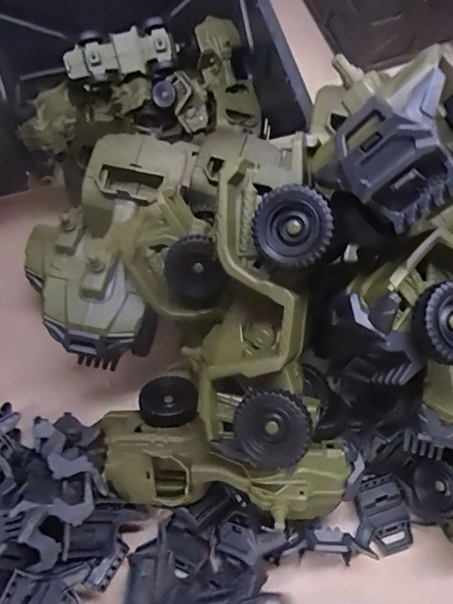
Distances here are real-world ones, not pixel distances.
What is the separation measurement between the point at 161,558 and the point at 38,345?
243mm

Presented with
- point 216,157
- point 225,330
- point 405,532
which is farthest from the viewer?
point 216,157

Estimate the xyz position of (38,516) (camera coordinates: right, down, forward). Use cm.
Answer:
(-12.6, 14.4, 31.2)

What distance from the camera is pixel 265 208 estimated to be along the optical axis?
0.819 feet

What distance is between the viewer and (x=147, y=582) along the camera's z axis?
0.36 metres

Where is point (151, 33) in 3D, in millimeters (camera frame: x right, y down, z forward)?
(-126, -449, 776)

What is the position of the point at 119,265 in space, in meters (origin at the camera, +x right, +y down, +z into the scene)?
(-0.079, -0.027, 0.342)

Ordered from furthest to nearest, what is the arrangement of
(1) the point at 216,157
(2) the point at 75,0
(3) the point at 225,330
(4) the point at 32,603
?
(2) the point at 75,0 > (1) the point at 216,157 > (4) the point at 32,603 > (3) the point at 225,330

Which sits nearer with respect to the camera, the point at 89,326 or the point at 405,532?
the point at 89,326

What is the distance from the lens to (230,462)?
34.4cm

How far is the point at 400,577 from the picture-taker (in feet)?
1.27

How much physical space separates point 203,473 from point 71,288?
6.62 inches

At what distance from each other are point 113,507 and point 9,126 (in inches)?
25.18

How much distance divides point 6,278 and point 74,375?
0.13 m

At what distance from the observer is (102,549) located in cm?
36.4

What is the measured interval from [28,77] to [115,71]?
0.17 m

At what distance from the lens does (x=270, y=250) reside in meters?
0.25

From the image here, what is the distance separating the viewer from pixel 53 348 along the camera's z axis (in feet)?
1.59

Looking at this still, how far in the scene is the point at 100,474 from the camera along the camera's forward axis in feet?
1.13

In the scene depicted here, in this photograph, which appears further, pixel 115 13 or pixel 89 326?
pixel 115 13

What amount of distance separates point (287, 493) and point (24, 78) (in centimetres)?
85.6

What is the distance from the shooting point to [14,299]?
49.0 centimetres

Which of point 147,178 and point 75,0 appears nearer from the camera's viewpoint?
point 147,178
